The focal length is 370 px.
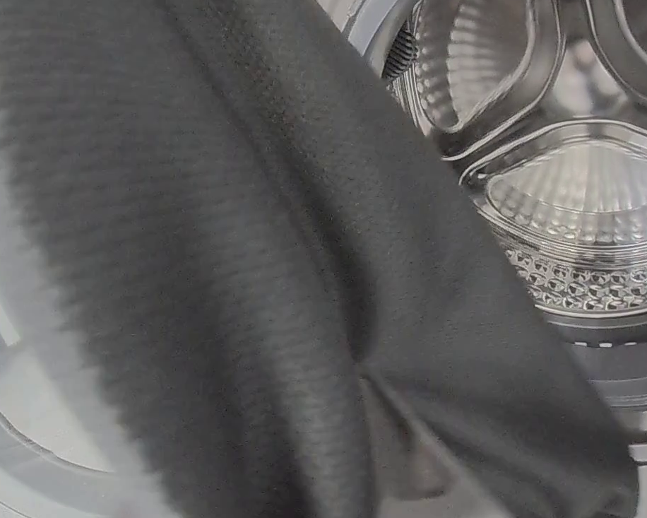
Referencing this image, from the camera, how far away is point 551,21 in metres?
0.32

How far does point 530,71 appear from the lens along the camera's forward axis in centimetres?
37.0

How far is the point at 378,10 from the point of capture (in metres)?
0.17

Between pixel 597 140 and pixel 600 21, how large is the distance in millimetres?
140

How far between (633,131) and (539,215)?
167 millimetres

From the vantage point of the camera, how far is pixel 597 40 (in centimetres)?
29.9

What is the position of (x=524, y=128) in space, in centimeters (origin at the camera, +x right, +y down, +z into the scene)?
(26.1, -15.4, 42.0)

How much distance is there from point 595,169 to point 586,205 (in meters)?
0.05

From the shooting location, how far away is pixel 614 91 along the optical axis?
322 mm

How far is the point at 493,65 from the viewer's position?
0.40 m

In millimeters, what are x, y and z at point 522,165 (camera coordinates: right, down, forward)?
(271, -114, 455)

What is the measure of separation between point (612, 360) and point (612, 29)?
0.33m

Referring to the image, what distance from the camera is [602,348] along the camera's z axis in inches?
10.17

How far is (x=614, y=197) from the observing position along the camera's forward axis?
15.25 inches

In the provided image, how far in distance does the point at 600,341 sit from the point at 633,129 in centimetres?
25.5

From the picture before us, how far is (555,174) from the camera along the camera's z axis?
0.43m

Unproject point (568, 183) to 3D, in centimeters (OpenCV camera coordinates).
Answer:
(31.7, -8.2, 42.2)
